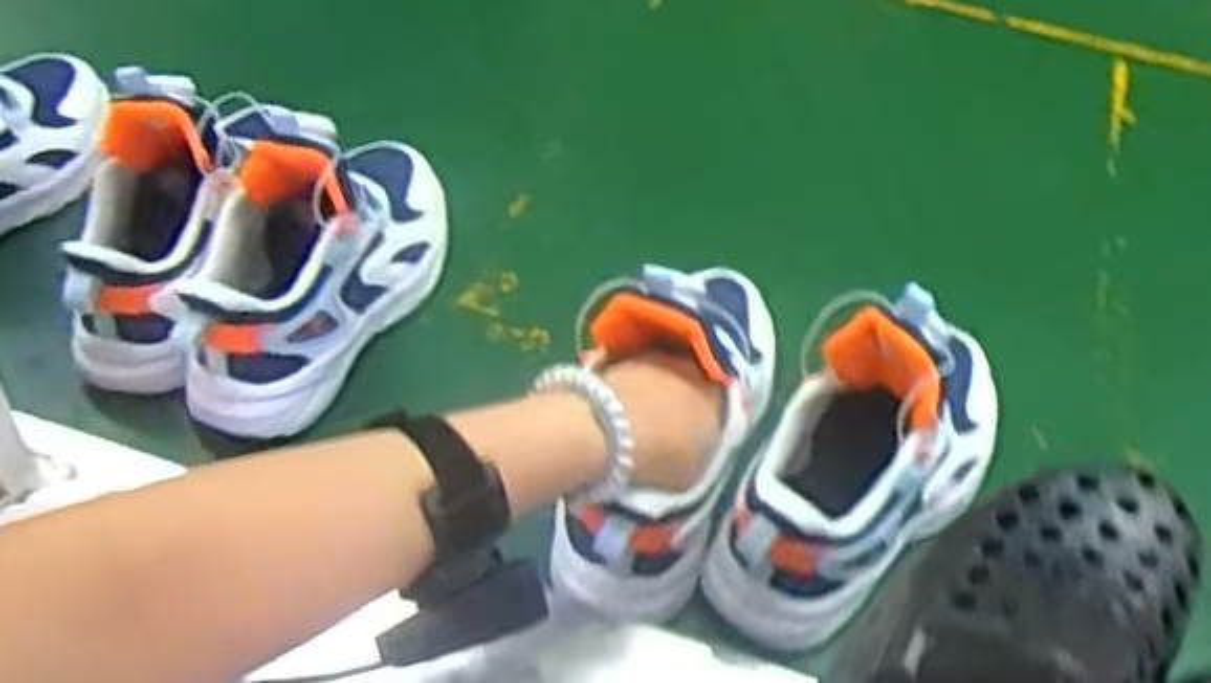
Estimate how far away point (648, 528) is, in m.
0.600
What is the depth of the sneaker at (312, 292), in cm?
71.0
